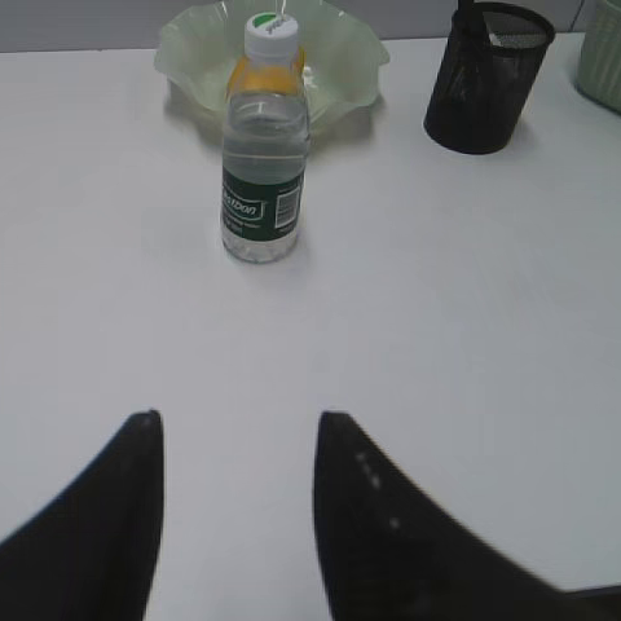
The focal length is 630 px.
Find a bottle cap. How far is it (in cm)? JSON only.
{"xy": [271, 32], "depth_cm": 36.5}
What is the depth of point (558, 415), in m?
0.399
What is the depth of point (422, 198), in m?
0.533
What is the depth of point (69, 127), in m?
0.586
